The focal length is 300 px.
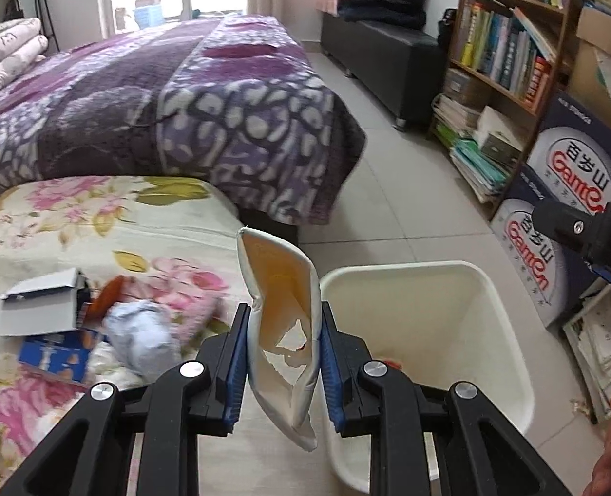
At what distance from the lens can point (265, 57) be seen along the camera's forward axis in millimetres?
542

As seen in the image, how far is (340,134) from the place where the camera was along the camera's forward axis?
499 millimetres

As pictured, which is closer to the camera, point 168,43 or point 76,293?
point 76,293

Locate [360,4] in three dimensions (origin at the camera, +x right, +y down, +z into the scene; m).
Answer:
(0.327, -1.297, 1.199)

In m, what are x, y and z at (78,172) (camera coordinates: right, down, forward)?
(-0.386, -0.128, 0.394)

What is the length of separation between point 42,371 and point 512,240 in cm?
97.8

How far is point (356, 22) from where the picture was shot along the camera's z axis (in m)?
1.215

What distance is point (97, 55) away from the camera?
2.486ft

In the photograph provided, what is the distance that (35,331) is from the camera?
193 millimetres

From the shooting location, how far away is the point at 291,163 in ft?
1.406

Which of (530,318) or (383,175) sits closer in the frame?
(530,318)

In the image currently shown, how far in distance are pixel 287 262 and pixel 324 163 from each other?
391 mm

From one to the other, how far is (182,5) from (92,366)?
2576 mm

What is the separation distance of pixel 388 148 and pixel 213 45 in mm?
684

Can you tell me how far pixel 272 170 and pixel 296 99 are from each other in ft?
0.395

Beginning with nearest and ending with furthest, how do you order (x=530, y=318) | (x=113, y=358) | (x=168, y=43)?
(x=113, y=358) → (x=530, y=318) → (x=168, y=43)

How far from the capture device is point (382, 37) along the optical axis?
1.008 meters

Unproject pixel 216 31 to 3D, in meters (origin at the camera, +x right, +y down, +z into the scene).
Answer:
(-0.309, -0.781, 0.841)

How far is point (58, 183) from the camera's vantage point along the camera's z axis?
37.3 centimetres

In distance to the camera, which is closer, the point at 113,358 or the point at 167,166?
the point at 113,358

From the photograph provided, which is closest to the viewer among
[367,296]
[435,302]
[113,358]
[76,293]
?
[113,358]

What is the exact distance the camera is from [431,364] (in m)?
0.418

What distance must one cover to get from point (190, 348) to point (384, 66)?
4.149ft
